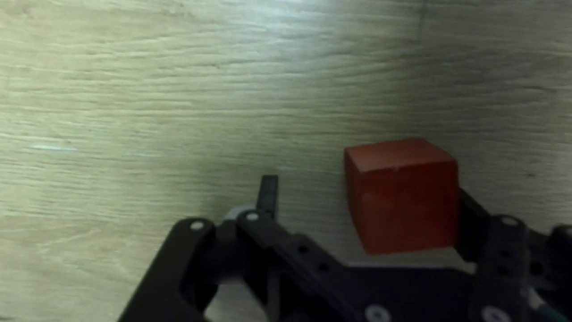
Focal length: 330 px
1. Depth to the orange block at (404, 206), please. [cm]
Roughly 13.8 centimeters.
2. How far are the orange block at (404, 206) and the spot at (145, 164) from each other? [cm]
Close to 13.3 centimeters.
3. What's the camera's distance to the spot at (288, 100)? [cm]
16.9 centimeters or so.
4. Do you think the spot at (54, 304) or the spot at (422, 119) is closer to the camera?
That would be the spot at (422, 119).
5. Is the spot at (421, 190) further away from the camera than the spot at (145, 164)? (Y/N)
N
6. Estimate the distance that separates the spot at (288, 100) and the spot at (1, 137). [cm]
It comes to 15.4 centimeters.
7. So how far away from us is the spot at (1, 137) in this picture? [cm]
Depth: 17.4 centimeters.
